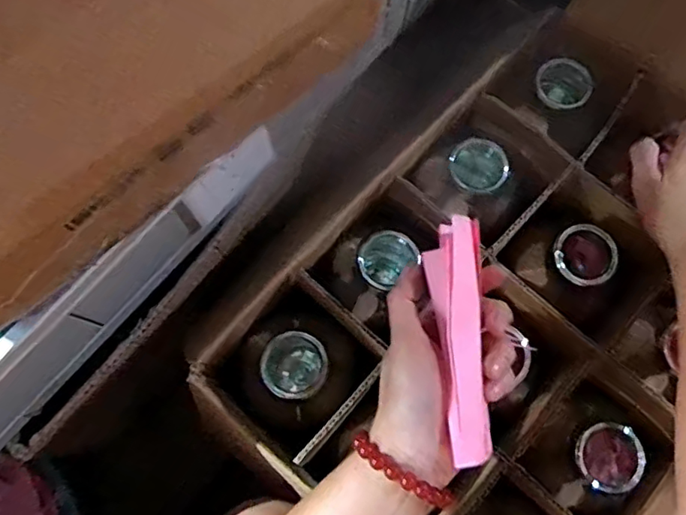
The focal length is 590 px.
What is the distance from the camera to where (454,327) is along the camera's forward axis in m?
0.346

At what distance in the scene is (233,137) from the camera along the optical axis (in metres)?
0.330

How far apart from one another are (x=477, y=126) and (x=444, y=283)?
25.7 centimetres

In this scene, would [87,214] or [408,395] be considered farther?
[408,395]

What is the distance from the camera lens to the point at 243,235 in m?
0.603

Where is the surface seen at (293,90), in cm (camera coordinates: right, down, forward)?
(-2.8, -9.5, 33.7)

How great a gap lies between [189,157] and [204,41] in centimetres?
8.6

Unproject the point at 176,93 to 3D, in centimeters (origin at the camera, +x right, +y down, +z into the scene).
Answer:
(-7.0, -6.9, 25.0)

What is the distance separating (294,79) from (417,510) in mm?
255

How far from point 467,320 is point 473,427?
0.204 feet

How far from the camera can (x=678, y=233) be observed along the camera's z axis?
1.387ft

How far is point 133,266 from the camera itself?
1.496ft

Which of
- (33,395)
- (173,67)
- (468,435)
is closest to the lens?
(173,67)

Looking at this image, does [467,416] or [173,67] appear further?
[467,416]

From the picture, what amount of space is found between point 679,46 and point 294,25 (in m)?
0.389

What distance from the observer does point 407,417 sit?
34.7 cm

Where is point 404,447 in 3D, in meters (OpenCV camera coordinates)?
(0.036, 0.111, 0.342)

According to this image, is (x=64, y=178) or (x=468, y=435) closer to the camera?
(x=64, y=178)

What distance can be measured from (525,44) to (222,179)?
30.7 centimetres

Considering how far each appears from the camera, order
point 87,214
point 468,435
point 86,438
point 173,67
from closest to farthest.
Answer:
point 173,67 < point 87,214 < point 468,435 < point 86,438

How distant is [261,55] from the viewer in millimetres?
272

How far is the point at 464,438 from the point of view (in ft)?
1.116

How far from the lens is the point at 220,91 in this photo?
27.2 cm
